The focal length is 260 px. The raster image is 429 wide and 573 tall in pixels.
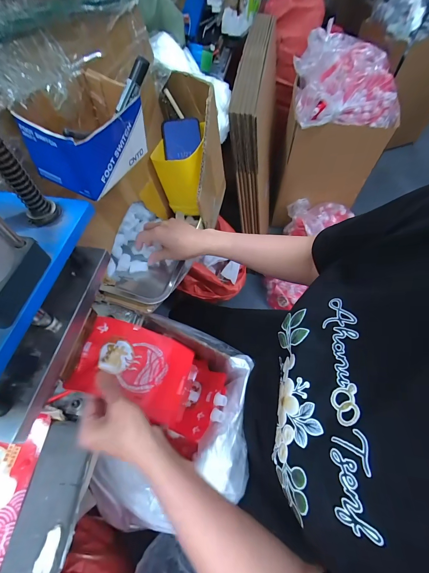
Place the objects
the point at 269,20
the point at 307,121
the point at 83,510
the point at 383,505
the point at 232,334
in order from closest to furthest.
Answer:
1. the point at 383,505
2. the point at 83,510
3. the point at 232,334
4. the point at 307,121
5. the point at 269,20

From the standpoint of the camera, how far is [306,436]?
9.11 inches

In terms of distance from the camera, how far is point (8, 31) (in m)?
0.235

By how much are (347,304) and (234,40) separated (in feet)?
4.360

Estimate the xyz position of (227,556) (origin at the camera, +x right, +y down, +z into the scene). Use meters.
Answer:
(0.012, 0.246, 0.233)

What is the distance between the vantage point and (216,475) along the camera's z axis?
42.2 centimetres

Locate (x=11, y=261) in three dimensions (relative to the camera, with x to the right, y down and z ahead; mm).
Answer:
(-165, -21, 208)

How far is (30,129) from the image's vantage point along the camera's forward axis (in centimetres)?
25.6

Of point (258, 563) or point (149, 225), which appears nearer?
point (258, 563)

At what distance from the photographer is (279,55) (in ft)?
4.613

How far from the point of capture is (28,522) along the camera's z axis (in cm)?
29.7

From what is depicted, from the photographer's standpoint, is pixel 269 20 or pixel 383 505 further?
pixel 269 20

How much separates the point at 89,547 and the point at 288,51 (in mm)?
2119

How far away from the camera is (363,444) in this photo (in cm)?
19.5

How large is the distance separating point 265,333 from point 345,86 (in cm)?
101.1

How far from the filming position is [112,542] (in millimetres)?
549

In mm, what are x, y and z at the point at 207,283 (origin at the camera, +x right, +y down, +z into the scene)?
(-28, -13, 1031)

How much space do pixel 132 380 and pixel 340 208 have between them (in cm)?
121.3

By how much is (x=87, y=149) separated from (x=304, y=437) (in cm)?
34.7

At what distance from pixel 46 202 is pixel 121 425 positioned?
251 mm

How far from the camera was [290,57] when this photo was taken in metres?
1.431

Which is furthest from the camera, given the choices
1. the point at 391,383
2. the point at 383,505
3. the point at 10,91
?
the point at 10,91
